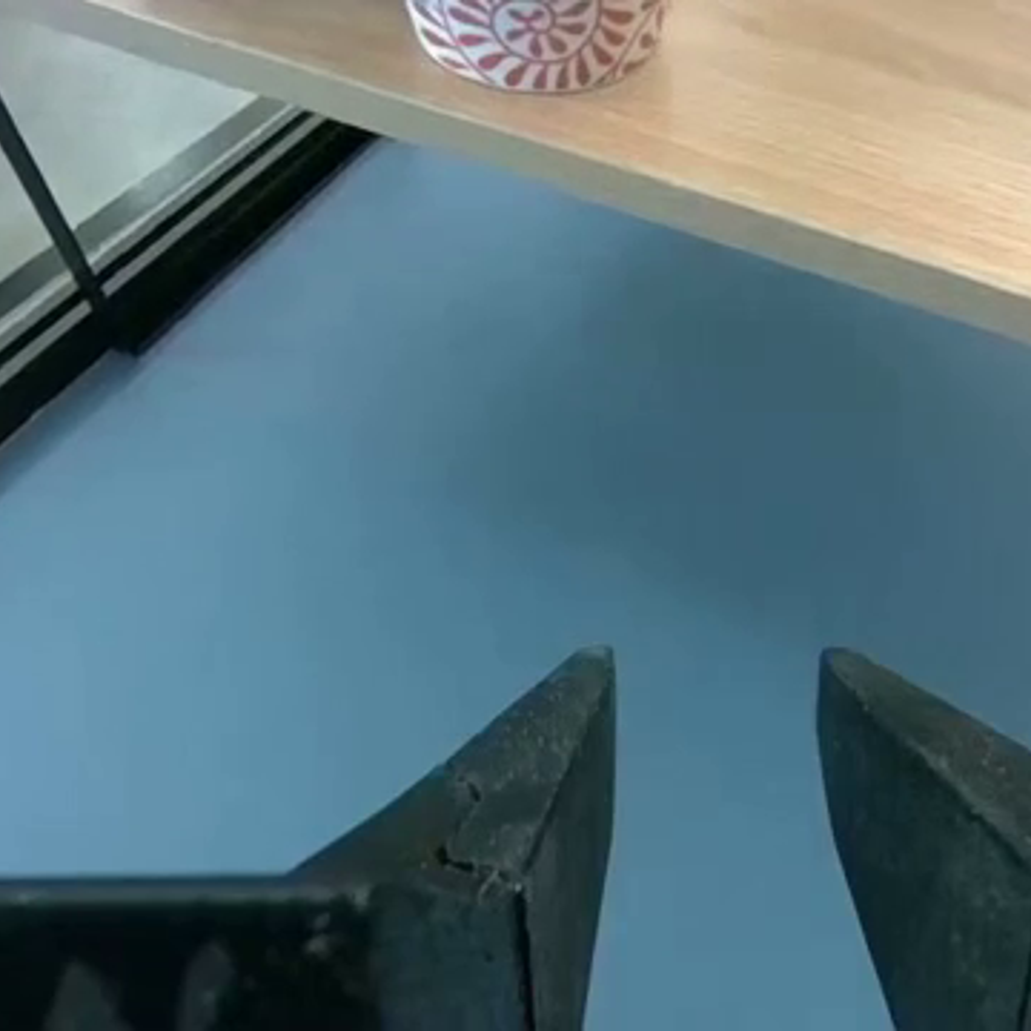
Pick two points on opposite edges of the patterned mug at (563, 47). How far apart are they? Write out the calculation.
True size ≈ 5.6 cm
Endpoints: (425, 47), (654, 47)
Size in pixels = 654 - 425 = 229 px
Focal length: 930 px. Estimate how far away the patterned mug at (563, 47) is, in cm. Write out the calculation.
Distance = focal length × true size / size in pixels = 930 × 5.6 / 229 = 22.7 cm
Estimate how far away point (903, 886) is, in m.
0.081
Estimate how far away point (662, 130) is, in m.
0.221
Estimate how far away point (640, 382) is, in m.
0.376
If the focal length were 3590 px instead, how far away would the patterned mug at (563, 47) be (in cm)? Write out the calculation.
Distance = focal length × true size / size in pixels = 3590 × 5.6 / 229 = 87.8 cm
